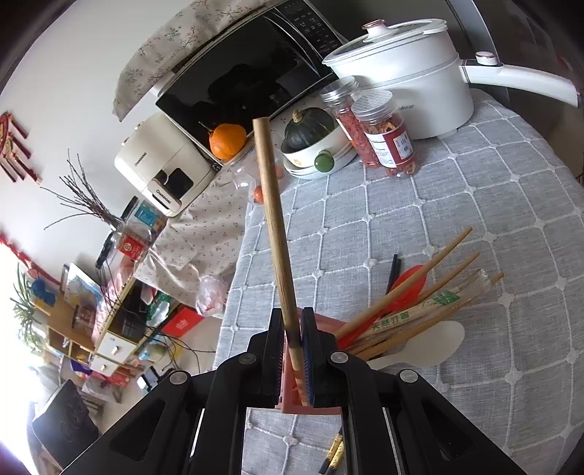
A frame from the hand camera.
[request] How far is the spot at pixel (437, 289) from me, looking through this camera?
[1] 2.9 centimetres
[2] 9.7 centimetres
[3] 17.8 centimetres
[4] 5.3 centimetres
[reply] [3]
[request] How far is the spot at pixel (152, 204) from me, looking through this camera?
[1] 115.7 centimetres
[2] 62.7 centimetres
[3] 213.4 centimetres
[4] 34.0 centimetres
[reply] [2]
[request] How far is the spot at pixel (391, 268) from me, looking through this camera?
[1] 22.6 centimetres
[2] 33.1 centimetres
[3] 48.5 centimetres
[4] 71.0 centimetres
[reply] [1]
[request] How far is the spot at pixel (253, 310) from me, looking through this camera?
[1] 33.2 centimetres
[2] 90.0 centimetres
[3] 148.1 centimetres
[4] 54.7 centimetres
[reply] [1]
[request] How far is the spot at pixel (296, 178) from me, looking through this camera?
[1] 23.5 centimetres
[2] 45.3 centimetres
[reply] [2]
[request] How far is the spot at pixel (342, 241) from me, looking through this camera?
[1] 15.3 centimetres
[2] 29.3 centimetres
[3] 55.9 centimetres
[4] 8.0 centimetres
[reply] [2]
